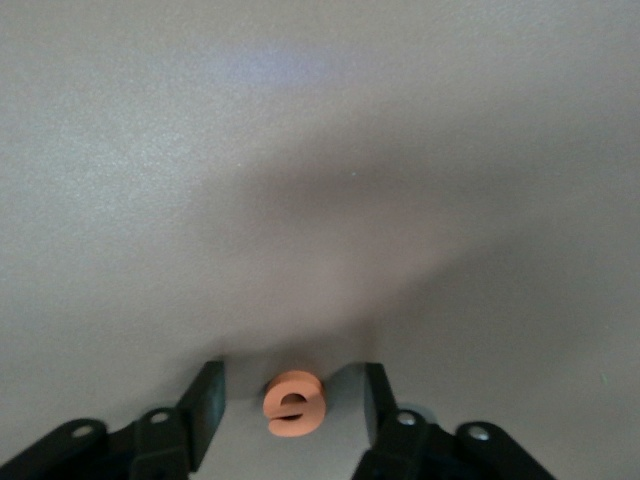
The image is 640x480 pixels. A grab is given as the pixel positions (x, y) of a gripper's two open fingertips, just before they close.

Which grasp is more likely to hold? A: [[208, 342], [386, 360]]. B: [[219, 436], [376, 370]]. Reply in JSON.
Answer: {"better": "B", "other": "misses"}

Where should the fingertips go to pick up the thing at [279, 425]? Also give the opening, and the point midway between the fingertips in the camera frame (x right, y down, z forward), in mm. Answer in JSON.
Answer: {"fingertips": [[237, 398], [349, 403]], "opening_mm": 47, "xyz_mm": [-12, 67, 161]}

